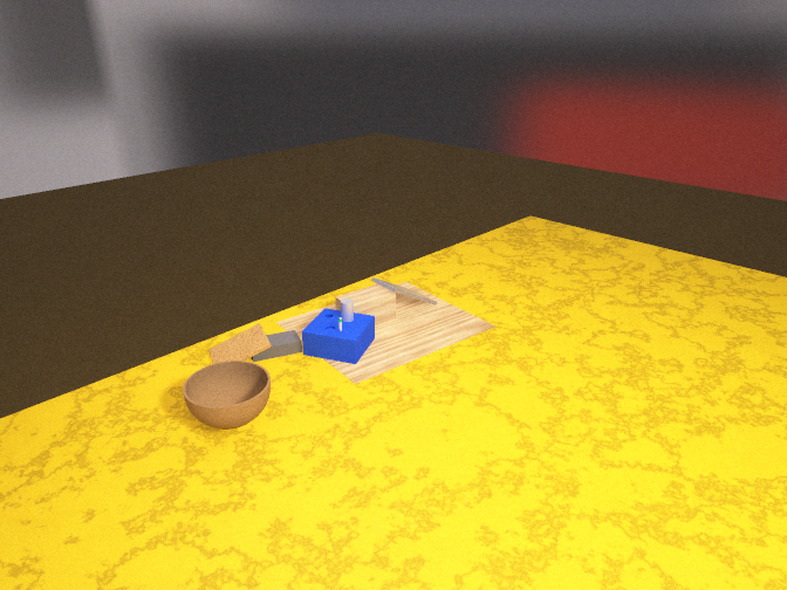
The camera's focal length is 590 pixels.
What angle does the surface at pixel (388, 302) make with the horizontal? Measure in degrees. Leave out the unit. 89
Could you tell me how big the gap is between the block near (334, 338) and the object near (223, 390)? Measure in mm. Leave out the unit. 138
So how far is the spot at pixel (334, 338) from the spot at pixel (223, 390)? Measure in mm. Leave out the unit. 199
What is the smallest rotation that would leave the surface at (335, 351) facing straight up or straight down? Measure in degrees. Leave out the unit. 90
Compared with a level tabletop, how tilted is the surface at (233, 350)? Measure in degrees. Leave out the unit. 20
